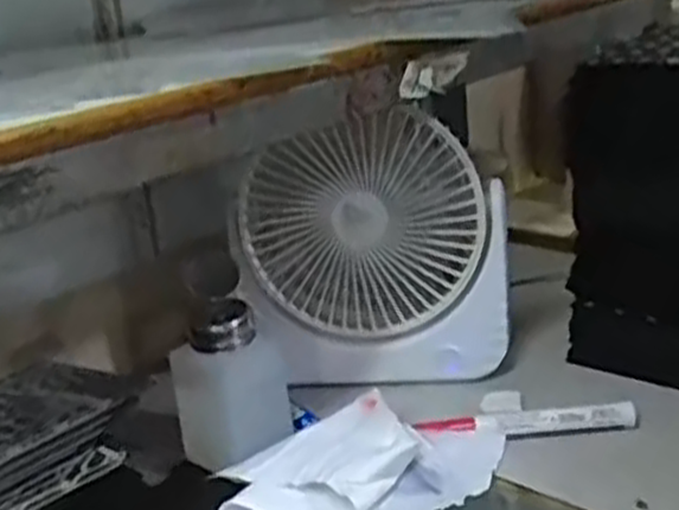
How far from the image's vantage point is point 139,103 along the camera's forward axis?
0.364m

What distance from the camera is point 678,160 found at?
58.5 cm

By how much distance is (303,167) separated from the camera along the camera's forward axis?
0.604 metres

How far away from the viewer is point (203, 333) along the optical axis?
54.4 cm

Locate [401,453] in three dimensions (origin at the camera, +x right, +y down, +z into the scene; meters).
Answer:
(0.036, 0.114, 0.523)

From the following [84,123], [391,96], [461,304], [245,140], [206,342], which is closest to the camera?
[84,123]

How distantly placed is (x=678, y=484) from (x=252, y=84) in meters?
0.323

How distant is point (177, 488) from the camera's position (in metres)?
0.581

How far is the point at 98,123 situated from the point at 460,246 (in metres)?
0.319

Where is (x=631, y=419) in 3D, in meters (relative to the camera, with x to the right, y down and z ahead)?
(0.184, 0.104, 0.569)

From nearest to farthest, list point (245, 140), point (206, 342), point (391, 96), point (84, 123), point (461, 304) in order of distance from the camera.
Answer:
point (84, 123) → point (245, 140) → point (391, 96) → point (206, 342) → point (461, 304)

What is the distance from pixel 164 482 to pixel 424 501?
0.170m

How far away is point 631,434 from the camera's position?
0.556 m

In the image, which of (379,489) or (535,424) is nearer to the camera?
(379,489)

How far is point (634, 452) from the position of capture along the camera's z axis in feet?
1.760

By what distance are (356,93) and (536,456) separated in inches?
9.72

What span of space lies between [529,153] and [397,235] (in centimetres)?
51.4

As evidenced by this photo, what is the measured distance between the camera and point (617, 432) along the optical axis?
0.560m

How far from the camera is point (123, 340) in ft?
2.497

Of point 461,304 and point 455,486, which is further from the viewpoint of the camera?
point 461,304

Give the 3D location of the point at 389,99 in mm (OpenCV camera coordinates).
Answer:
(27, -84, 490)

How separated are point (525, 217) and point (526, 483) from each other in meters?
0.509
